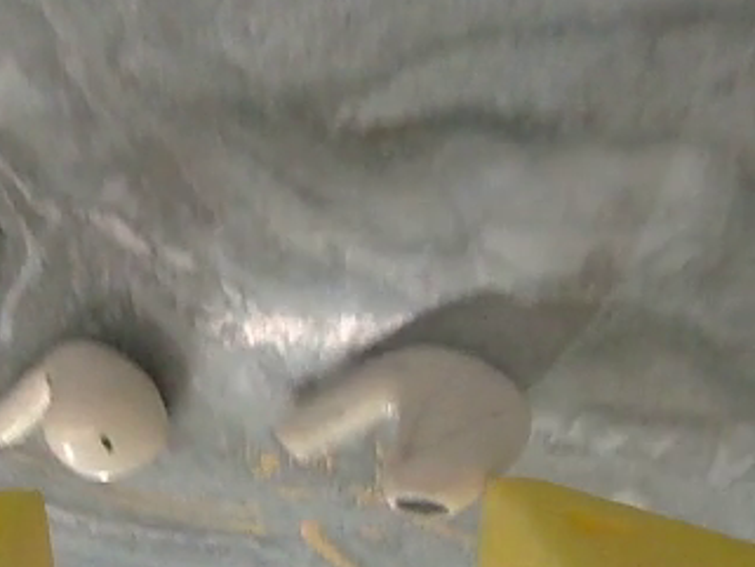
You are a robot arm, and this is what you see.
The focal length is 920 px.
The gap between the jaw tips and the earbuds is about 0.03 metres.
